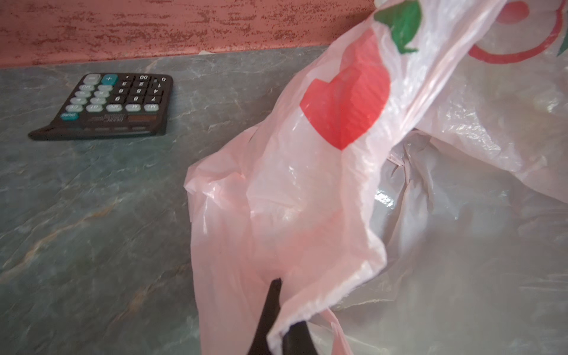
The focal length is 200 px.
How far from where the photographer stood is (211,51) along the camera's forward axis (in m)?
0.379

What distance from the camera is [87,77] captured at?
0.283 m

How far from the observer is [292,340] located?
6.2 centimetres

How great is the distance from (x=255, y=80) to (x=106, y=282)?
33.0 cm

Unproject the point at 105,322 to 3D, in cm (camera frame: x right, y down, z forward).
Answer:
(-15.9, 12.3, 17.9)

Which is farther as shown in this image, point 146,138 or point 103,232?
point 146,138

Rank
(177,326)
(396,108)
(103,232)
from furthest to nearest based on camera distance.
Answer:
(103,232)
(177,326)
(396,108)

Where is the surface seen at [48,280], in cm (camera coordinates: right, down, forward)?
(-21.8, 9.1, 18.6)

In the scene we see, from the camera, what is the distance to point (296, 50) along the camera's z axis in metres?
0.419

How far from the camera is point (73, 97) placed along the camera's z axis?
26.1 cm

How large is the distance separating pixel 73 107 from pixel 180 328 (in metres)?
0.275

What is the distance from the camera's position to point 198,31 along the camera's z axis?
14.29 inches

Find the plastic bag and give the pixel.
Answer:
(307, 200)

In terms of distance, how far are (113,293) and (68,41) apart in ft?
1.203

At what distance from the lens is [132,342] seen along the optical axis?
0.176 metres

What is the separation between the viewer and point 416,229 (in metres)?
0.257

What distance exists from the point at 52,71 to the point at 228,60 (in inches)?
10.36

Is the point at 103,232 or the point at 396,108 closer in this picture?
the point at 396,108
